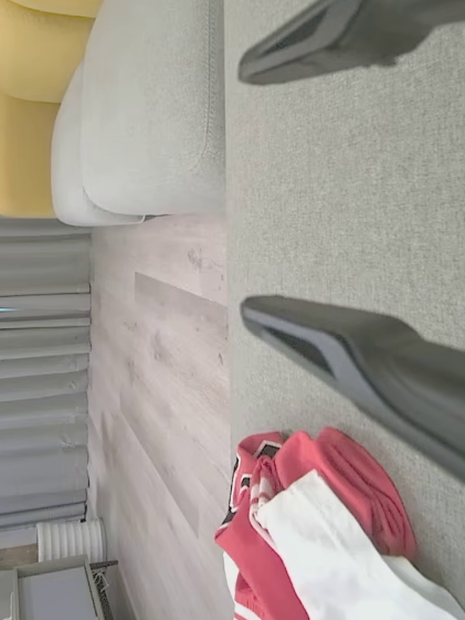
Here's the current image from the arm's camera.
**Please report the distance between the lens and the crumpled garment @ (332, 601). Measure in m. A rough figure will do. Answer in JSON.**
{"result_m": 0.3}

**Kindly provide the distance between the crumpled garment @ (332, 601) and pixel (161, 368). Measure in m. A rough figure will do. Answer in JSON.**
{"result_m": 1.9}

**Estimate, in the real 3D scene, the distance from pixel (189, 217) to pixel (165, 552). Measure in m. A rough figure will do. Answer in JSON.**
{"result_m": 1.3}

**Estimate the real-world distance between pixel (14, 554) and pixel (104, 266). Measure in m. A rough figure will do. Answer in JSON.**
{"result_m": 1.7}

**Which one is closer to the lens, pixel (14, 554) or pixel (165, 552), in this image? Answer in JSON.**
{"result": "pixel (165, 552)"}

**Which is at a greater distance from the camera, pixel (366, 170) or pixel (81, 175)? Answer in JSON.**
{"result": "pixel (81, 175)"}

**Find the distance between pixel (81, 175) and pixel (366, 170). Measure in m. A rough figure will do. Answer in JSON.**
{"result_m": 1.5}

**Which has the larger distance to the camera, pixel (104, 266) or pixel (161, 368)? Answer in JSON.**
{"result": "pixel (104, 266)"}

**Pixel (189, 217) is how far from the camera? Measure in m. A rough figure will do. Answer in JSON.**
{"result_m": 1.8}

